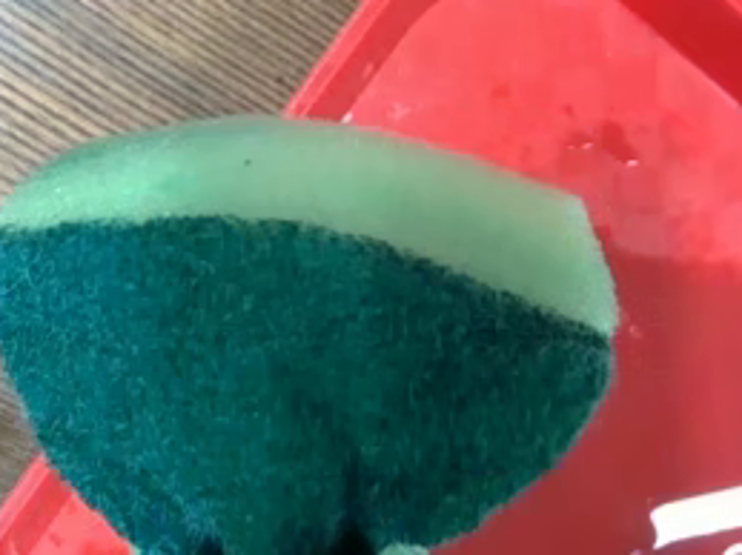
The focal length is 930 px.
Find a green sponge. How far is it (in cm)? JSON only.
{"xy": [299, 304], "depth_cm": 8.5}
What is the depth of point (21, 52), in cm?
19.5
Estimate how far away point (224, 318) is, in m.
0.084
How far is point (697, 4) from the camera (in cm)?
19.6
